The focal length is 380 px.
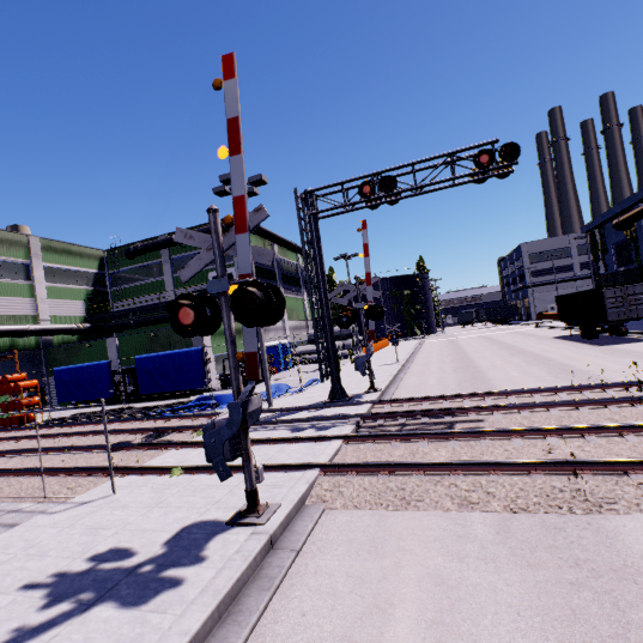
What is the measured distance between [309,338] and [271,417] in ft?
109

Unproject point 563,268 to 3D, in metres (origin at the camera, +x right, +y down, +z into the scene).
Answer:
(45.32, -9.79, 73.82)

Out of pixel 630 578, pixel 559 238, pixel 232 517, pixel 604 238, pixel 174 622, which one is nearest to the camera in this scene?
pixel 174 622

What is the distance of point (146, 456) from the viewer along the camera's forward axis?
11.0 meters

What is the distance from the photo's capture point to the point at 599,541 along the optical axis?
4.88 meters

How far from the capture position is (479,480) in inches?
266

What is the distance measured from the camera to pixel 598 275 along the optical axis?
42.6m

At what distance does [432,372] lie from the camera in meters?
22.3

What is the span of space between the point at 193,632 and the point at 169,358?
16.2 m

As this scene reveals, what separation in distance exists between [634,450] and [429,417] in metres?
5.14

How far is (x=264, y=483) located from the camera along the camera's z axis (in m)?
7.64

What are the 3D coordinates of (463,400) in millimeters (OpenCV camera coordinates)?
(4820, 2703, 13133)

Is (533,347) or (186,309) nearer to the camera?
(186,309)

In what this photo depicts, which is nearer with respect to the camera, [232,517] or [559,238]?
[232,517]

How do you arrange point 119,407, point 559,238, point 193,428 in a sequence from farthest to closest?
point 559,238, point 119,407, point 193,428

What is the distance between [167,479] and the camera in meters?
8.63

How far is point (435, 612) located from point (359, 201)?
13618mm

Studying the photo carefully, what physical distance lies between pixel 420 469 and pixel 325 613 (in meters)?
3.71

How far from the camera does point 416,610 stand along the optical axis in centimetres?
408

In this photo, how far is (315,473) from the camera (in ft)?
25.4

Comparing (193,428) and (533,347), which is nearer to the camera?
(193,428)

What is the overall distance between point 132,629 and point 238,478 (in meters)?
4.19

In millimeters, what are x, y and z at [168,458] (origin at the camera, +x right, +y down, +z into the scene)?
(-4289, 3822, 10475)
